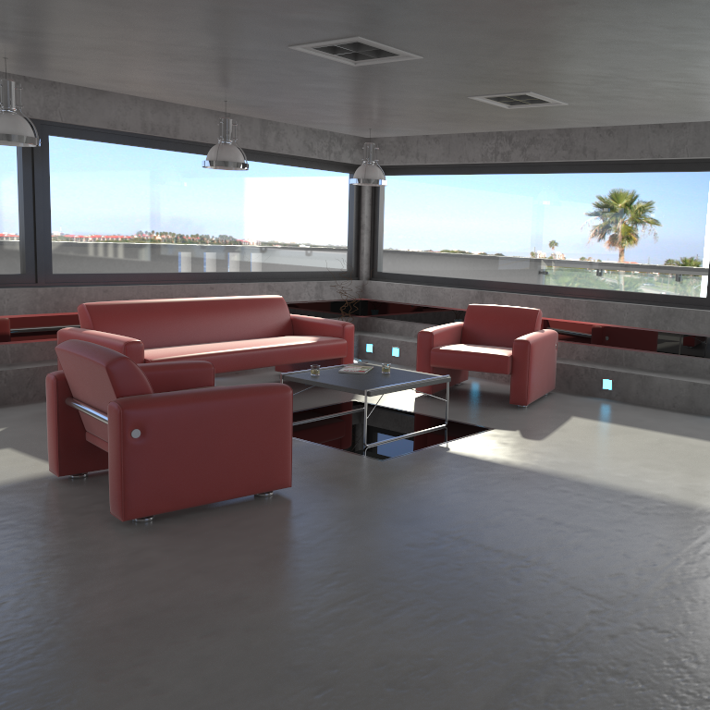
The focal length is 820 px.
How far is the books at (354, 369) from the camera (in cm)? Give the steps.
Edge pixels: (340, 368), (371, 369)
Real span ≈ 27.0 cm
Span in pixels = √((371 − 340)² + (369 − 368)²) = 31 px
Depth = focal length × real span / span in pixels = 820 × 27.0 / 31 = 714.2 cm
